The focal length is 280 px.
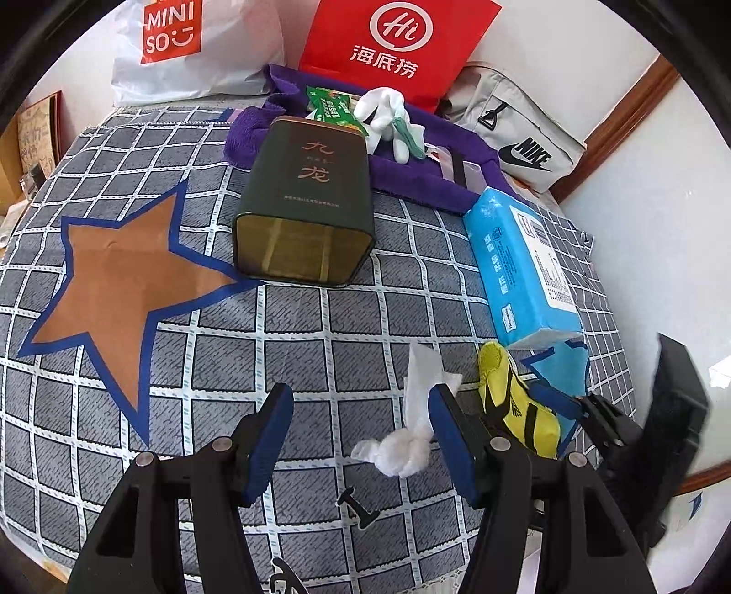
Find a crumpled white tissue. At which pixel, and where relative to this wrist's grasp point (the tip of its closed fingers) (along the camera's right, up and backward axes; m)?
[411,438], offset (0.030, -0.037, -0.024)

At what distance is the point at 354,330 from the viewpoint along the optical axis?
18.8 centimetres

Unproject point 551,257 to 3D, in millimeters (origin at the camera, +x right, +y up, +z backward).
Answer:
(195, 61, -235)

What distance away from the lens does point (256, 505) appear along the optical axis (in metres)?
0.121

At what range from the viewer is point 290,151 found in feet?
0.507

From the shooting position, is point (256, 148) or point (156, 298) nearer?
point (156, 298)

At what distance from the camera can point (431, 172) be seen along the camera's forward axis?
30.2 centimetres

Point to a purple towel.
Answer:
(429, 178)

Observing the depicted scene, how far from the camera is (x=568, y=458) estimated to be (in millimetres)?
60

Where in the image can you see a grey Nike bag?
[521,136]

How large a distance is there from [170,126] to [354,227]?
27.2 centimetres

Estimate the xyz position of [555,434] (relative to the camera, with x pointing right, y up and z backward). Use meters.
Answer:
(0.164, -0.099, -0.180)

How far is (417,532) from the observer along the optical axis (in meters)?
0.143

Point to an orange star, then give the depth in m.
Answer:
(123, 278), 0.138 m

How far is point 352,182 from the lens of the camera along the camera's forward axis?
15.9 cm

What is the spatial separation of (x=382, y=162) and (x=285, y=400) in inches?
8.61

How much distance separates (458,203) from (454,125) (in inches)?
8.59

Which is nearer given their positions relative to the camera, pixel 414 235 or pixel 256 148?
pixel 256 148

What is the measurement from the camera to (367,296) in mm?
202

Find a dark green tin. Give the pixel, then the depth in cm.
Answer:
[306, 205], 13.8 cm

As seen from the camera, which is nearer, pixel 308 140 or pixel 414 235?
pixel 308 140

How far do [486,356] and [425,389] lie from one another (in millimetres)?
69
